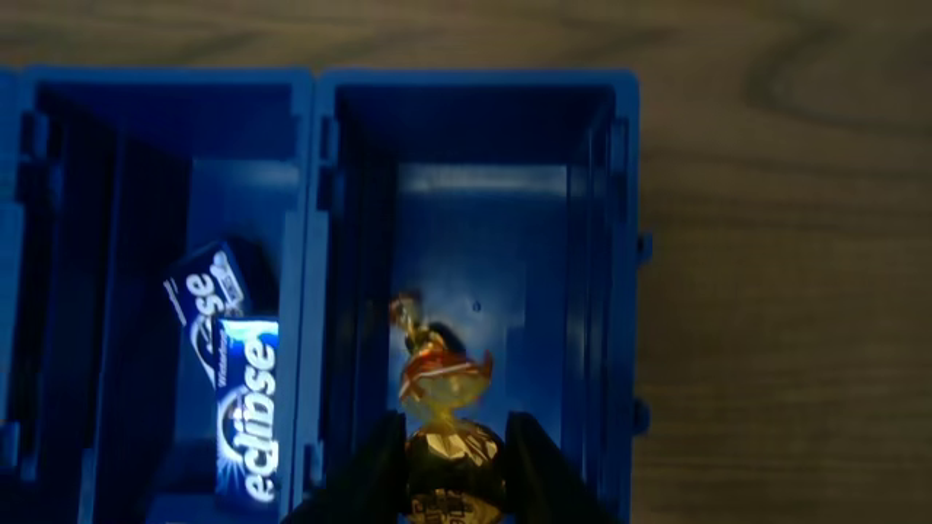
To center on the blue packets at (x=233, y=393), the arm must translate left.
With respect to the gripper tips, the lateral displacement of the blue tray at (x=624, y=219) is 5 centimeters to the right.
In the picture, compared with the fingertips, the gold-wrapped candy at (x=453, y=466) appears lower.
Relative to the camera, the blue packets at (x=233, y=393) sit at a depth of 18 centimeters.
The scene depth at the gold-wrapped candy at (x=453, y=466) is 8 centimeters.
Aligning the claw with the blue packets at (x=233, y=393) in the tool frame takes 9 centimeters to the left and 6 centimeters down.
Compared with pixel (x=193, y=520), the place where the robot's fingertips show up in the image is higher.
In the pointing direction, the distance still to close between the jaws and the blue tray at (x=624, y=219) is 6 centimeters.
